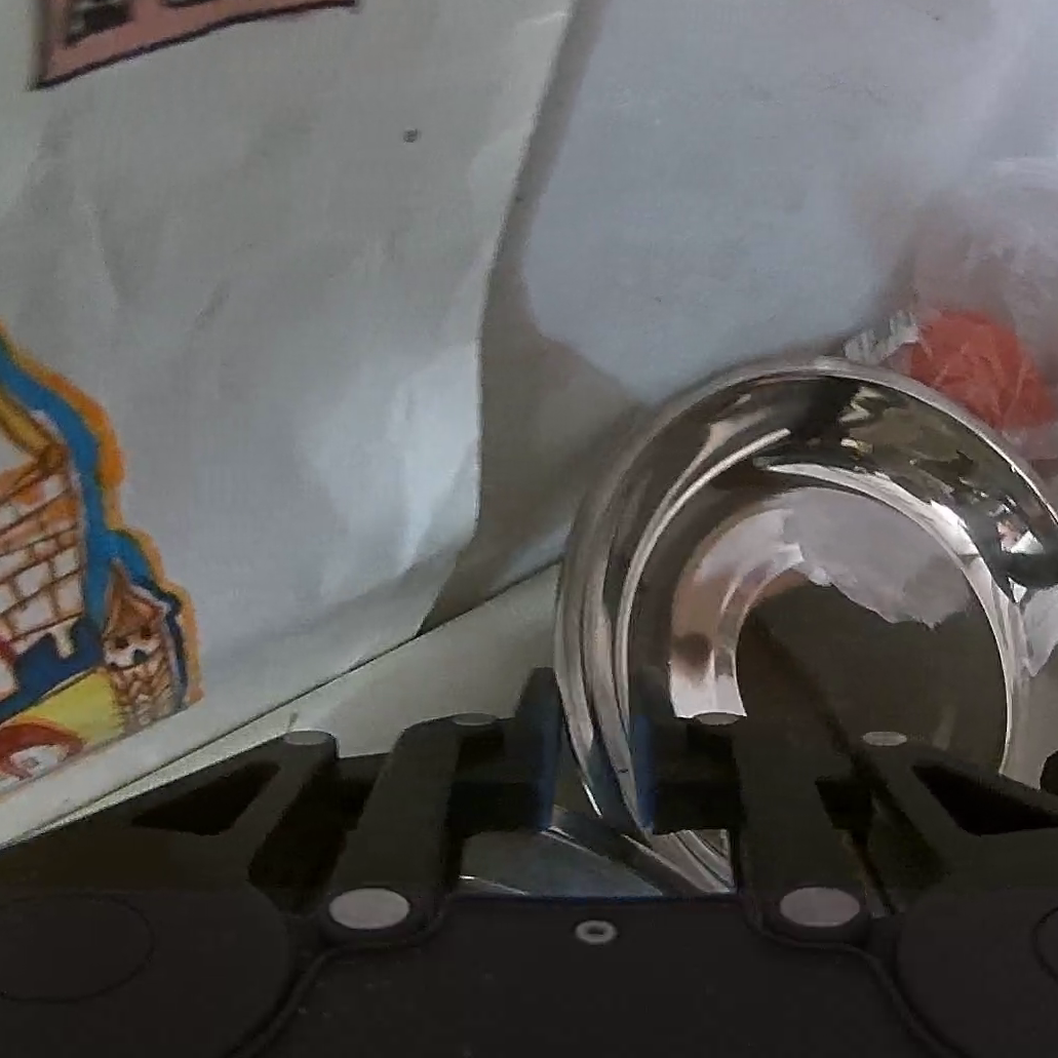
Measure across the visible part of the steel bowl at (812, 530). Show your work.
Real span: about 9.9 cm
Opposite edges: (809, 359), (844, 725)
Apparent span = sqrt((844 - 809)^2 + (725 - 359)^2) = 368 px
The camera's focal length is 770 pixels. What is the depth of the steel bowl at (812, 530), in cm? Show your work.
Depth = focal length * real span / apparent span = 770 * 9.9 / 368 = 20.7 cm
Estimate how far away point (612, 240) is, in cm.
13.8
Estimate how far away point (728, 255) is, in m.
0.166
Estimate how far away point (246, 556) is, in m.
0.122
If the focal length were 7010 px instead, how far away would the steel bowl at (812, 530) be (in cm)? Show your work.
Depth = focal length * real span / apparent span = 7010 * 9.9 / 368 = 188.6 cm
